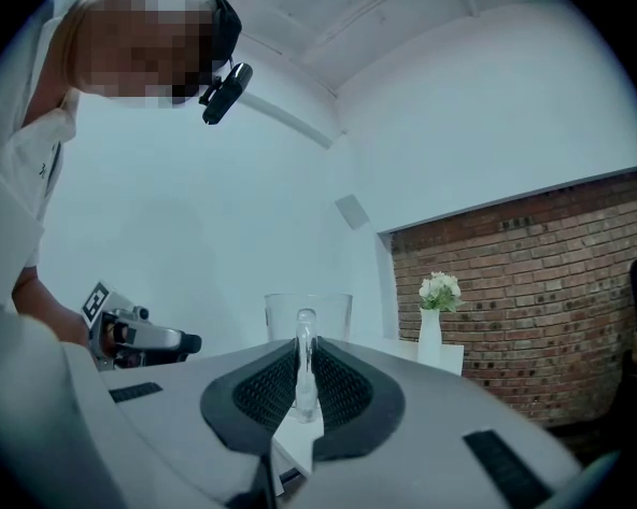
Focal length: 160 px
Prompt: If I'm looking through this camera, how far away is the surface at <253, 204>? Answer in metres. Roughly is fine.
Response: 0.64

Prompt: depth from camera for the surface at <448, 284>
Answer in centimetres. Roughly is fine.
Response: 49

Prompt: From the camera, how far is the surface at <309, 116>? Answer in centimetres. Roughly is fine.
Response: 93

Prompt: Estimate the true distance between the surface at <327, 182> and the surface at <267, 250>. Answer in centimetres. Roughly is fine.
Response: 64

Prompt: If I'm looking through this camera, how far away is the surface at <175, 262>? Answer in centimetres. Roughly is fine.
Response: 41

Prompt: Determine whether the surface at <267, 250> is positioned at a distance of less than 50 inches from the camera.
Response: Yes

